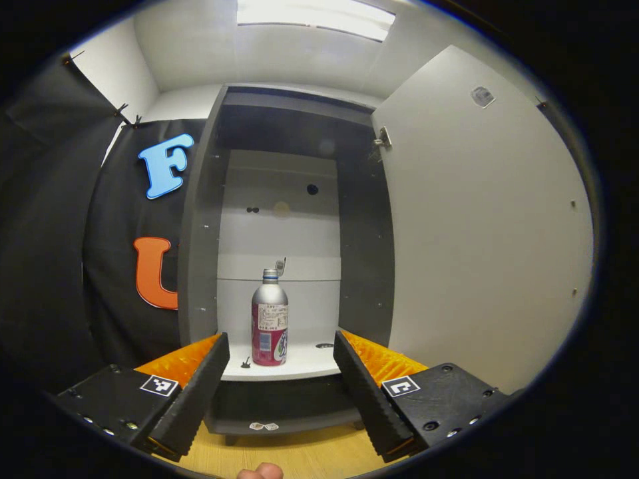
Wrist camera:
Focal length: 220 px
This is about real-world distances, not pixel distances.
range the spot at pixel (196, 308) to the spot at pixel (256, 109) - 17.1 in
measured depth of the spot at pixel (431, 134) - 10.3 in
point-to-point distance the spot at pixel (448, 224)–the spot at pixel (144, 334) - 35.6 in
